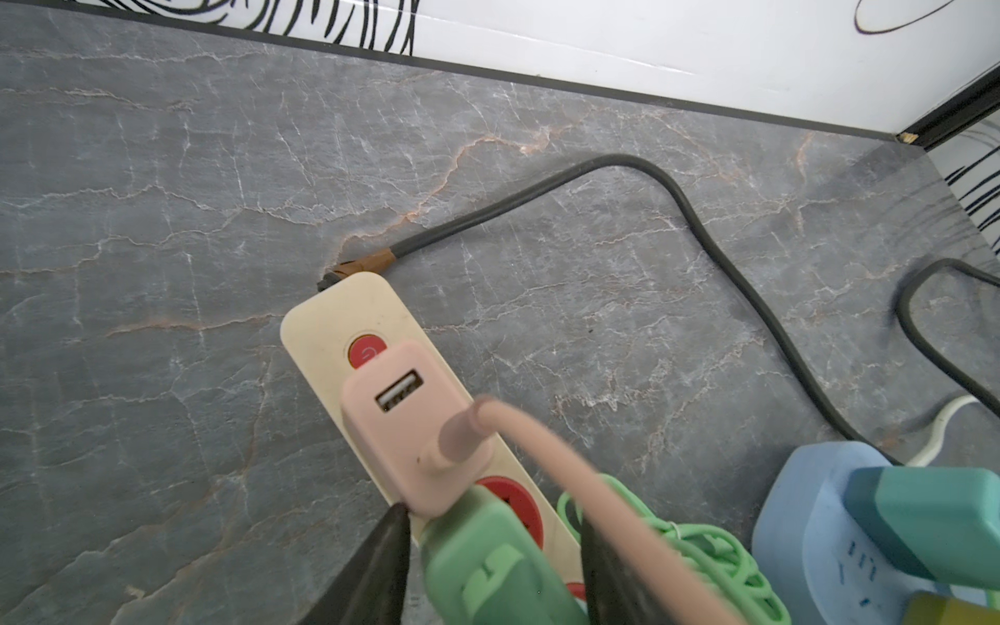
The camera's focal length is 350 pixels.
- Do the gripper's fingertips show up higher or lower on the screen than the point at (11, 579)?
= higher
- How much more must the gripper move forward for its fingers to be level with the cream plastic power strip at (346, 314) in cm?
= 5.9
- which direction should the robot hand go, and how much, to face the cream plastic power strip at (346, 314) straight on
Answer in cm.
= left: 5.8, up: 2.7
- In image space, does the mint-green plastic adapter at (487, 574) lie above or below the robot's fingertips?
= below
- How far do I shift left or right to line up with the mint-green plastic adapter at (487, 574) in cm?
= left: 0.2
